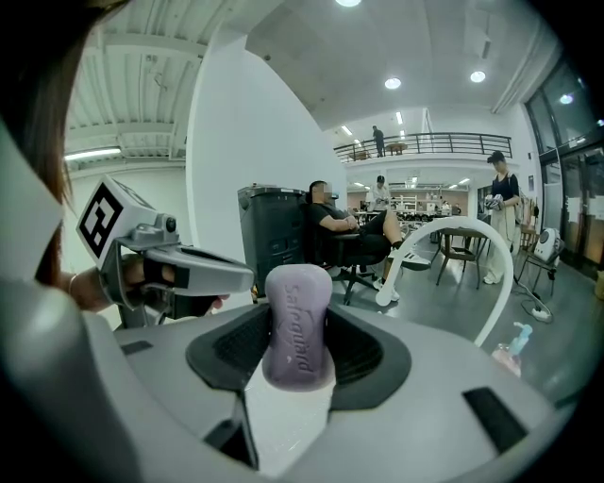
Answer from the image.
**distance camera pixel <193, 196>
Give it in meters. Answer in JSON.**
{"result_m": 0.556}

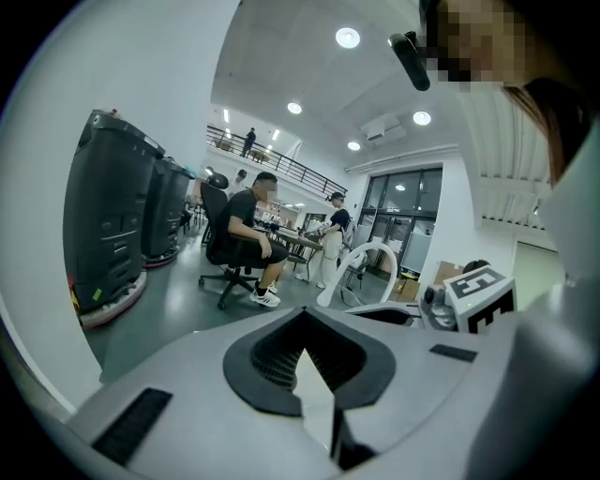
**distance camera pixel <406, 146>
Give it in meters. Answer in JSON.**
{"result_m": 3.846}

